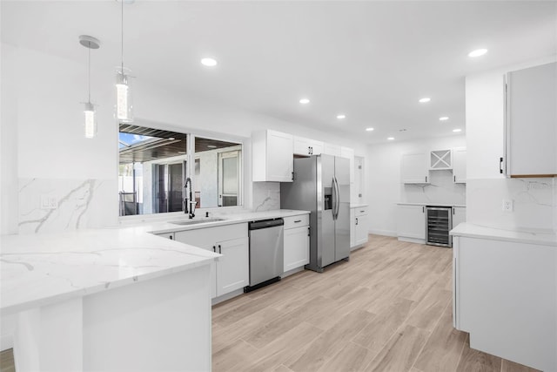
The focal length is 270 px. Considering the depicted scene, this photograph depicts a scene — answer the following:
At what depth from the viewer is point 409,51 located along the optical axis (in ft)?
7.68

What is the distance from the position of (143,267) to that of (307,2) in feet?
5.93

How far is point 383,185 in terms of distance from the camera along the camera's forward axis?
7.21 m

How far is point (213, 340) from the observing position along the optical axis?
229cm

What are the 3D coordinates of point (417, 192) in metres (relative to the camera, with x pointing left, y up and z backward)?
(-3.46, -0.15, -6.62)

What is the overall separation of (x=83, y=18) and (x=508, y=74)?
3.26 metres

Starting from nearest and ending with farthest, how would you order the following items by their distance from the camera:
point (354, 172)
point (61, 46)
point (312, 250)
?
point (61, 46)
point (312, 250)
point (354, 172)

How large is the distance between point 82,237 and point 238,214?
6.48 feet

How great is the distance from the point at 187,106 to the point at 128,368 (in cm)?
287

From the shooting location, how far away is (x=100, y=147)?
2.67 m

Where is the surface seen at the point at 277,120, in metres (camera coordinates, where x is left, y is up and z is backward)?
(0.02, 1.13, -4.61)

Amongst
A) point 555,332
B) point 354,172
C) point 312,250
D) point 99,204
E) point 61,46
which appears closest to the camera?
point 555,332

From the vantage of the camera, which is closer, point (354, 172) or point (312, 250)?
point (312, 250)

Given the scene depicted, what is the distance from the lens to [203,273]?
1425 mm

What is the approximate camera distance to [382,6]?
1.73 m

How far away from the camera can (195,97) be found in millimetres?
3426

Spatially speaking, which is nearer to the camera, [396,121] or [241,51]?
[241,51]

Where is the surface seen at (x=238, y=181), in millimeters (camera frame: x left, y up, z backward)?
(626, 69, -4203)

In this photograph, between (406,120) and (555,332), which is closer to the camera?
(555,332)

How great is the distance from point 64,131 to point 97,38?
933 mm

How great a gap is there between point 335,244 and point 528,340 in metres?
2.60

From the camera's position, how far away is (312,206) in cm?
416

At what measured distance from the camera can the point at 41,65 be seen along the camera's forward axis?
235cm
